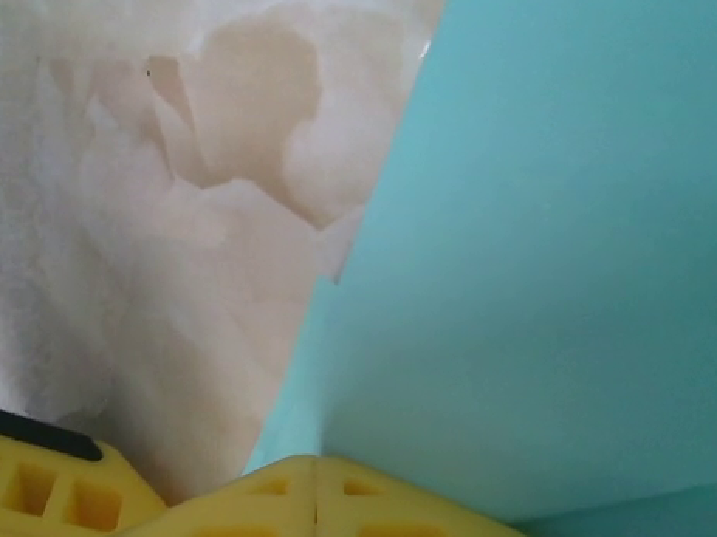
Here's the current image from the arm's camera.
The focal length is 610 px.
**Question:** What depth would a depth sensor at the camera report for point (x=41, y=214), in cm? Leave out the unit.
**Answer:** 13.7

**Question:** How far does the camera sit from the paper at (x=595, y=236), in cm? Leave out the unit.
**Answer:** 6.1

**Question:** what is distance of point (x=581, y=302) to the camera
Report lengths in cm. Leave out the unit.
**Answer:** 6.3

